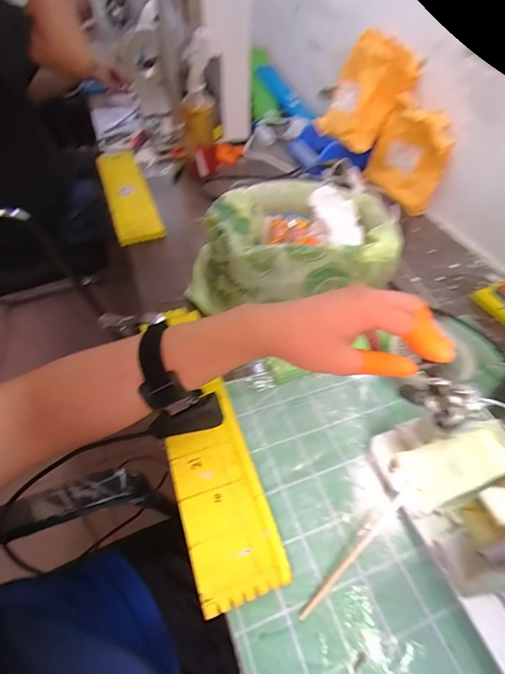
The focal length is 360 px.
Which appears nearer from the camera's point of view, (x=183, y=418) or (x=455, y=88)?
(x=183, y=418)

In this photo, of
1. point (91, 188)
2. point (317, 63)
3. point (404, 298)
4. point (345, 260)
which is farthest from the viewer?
point (317, 63)

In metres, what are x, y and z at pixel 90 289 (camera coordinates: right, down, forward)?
(-0.703, -0.205, 1.540)

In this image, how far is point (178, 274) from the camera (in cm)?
66.9

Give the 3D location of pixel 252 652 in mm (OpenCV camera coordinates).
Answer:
(0, 258, 291)

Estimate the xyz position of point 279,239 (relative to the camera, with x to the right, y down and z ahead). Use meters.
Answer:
(0.038, -0.138, 0.502)

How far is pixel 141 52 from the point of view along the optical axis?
0.938 m

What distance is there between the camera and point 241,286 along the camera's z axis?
0.479m

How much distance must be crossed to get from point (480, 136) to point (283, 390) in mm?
549

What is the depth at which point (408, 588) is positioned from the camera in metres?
0.321

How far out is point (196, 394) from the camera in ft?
1.169

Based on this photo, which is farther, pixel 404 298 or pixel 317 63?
pixel 317 63

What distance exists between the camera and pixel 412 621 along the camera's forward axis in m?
0.307

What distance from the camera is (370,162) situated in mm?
779

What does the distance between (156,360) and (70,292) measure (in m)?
1.412

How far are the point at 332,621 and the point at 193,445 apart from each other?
0.197m

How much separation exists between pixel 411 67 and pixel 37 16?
0.691 meters

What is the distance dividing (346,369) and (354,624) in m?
0.219

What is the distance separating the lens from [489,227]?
0.619 meters

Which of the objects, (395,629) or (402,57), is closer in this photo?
(395,629)

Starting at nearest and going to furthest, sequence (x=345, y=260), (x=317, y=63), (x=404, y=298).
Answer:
(x=404, y=298) → (x=345, y=260) → (x=317, y=63)

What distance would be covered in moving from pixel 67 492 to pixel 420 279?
588 mm

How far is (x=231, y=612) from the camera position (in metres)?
0.306
